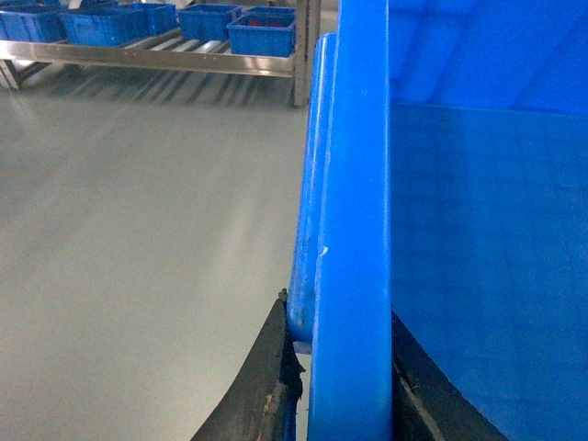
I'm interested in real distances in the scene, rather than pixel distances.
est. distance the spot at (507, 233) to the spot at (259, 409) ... 24.1 centimeters
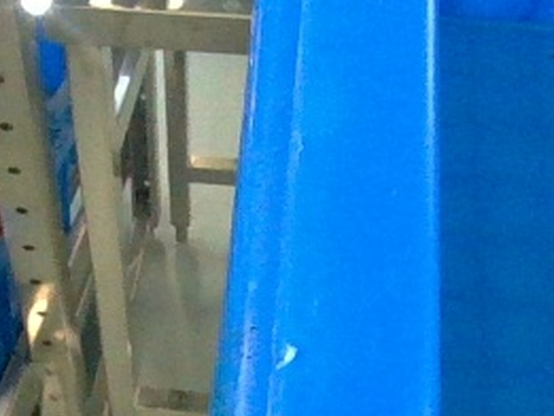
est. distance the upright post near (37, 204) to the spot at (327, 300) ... 79.9 centimeters
